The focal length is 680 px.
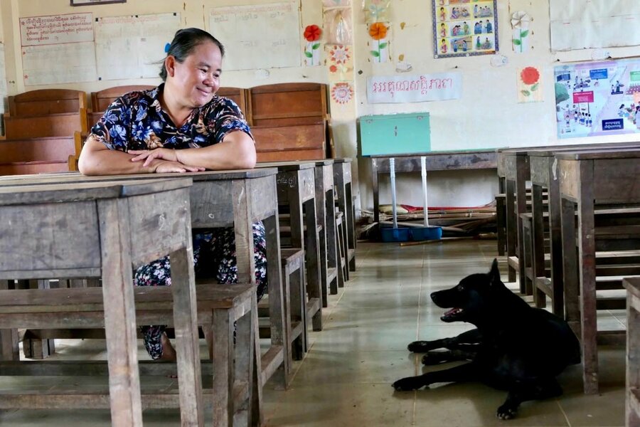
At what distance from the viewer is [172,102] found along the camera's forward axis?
2.48 m

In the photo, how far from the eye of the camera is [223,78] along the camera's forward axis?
24.0 feet

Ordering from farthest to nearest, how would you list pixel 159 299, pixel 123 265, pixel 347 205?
pixel 347 205 > pixel 159 299 > pixel 123 265

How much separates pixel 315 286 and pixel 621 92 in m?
4.82

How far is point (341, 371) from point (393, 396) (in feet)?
1.17

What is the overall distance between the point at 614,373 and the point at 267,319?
1540 mm

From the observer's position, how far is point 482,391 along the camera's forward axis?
7.43ft

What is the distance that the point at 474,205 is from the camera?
7.14 meters

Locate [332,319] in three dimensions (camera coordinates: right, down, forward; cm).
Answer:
(6, 53, 344)

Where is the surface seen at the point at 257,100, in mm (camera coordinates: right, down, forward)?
(-664, -1189, 7180)

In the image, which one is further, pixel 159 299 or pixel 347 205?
pixel 347 205

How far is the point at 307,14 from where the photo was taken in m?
7.11

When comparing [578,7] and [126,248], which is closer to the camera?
[126,248]

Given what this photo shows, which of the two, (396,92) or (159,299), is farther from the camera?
(396,92)

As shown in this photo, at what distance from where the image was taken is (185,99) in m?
2.44

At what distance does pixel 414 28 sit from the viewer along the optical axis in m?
7.02

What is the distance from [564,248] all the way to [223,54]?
146 cm

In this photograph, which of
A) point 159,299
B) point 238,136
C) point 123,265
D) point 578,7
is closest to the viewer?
point 123,265

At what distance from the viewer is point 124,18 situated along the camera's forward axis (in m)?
7.38

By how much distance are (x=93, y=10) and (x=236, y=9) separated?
1.60 m

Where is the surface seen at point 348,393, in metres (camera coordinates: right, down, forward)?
(0.10, 0.61, 2.31)

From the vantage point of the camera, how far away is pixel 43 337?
2809 millimetres

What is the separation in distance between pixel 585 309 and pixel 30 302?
174 centimetres
